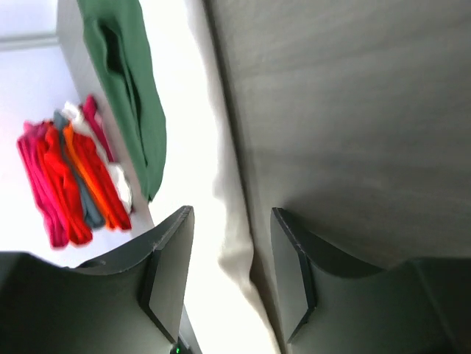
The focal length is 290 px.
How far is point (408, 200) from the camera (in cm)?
8.6
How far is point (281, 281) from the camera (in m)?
0.111
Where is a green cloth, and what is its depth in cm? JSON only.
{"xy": [115, 37], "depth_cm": 24.5}
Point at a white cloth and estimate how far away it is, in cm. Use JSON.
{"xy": [71, 110], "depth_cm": 51.0}
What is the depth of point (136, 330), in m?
0.070
